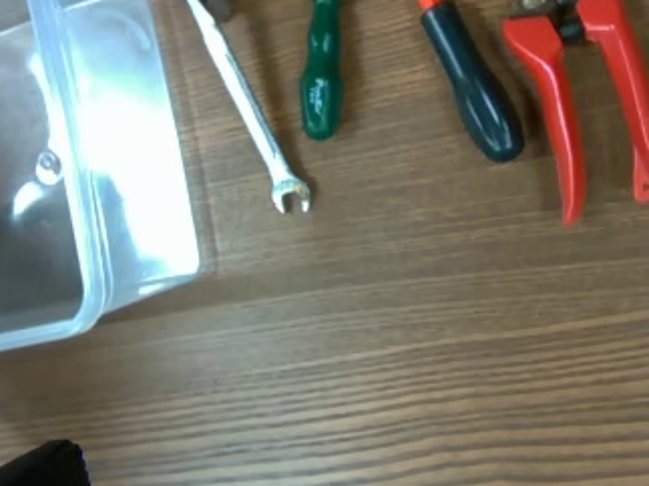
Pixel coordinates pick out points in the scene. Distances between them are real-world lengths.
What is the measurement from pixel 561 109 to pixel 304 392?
0.617 ft

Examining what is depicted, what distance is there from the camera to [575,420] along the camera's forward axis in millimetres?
291

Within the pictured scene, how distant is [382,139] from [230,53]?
86 mm

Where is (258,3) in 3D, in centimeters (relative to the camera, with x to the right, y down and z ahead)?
(-3.2, -12.2, 33.5)

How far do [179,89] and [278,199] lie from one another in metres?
0.083

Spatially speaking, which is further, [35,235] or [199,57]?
[35,235]

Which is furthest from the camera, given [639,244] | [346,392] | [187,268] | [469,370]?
[187,268]

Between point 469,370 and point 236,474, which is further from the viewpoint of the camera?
point 236,474

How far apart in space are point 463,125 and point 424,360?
11.5 centimetres

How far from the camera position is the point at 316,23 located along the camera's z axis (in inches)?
12.16

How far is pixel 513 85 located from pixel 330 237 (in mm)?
115

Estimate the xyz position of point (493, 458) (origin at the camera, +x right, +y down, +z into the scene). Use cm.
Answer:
(8.2, 10.4, 30.6)

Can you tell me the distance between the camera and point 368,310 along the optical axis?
1.065 feet

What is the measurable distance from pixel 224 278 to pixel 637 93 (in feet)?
0.725

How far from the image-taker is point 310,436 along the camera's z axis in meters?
0.340

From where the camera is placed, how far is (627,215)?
277mm

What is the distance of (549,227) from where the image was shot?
11.43 inches

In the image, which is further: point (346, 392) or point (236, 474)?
point (236, 474)

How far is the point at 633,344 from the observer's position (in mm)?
280

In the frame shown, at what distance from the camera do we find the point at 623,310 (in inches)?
11.04

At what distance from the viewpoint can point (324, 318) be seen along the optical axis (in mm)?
333

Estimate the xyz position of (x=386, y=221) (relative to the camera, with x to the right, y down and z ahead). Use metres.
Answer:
(0.031, -0.010, 0.318)

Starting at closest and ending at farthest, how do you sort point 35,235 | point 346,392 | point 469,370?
point 469,370 → point 346,392 → point 35,235
